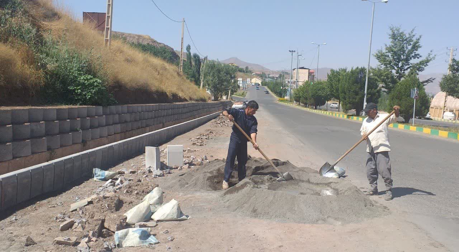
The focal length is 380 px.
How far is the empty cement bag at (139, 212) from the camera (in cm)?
459.4
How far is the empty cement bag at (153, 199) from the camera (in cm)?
516.4
